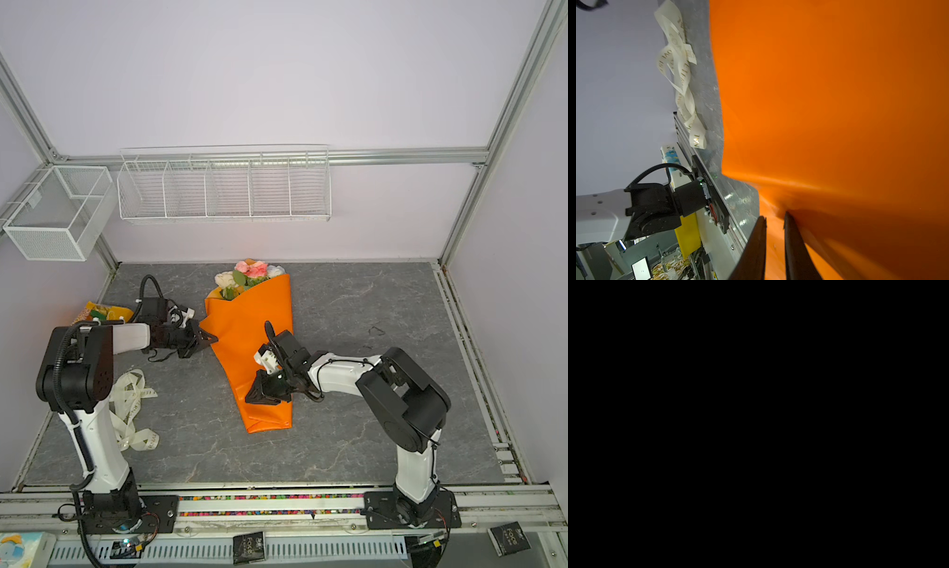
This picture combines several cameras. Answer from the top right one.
camera image wise should i go up or down to be aiming at the cream printed ribbon seen at (684, 79) -> up
Is the cream printed ribbon seen at (684, 79) on the gripper's right or left side? -> left
Distance the end effector must still advance to come level with the cream printed ribbon seen at (684, 79) (cm)? Roughly is fine. -> 23
